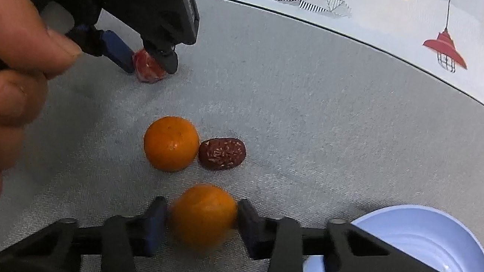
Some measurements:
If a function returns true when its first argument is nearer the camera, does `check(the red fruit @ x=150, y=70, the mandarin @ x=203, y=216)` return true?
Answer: no
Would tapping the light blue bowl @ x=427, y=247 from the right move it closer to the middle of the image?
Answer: yes
